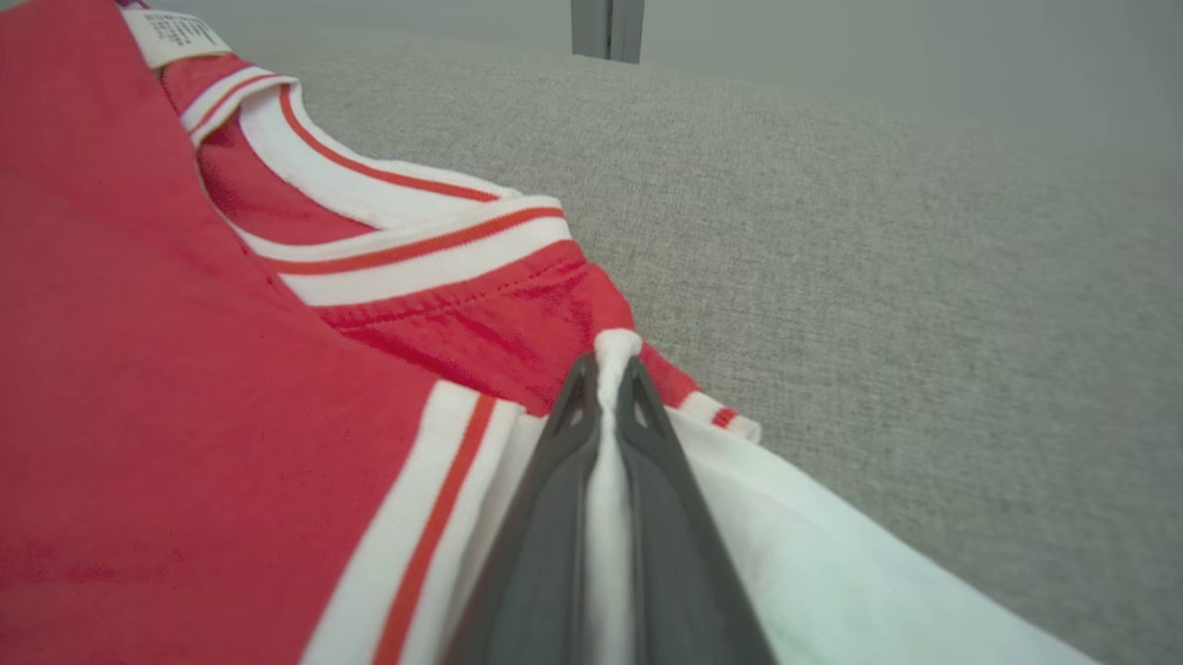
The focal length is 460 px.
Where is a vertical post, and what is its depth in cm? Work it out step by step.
Position in the image: (600, 28)
Edges: (571, 31), (641, 31)
Span in pixels = 641 − 571 = 70 px
Actual span ≈ 7.5 cm
Distance = focal length × actual span / span in pixels = 460 × 7.5 / 70 = 49.3 cm
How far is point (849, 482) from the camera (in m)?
0.091
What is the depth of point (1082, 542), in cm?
8.5
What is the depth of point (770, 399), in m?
0.101
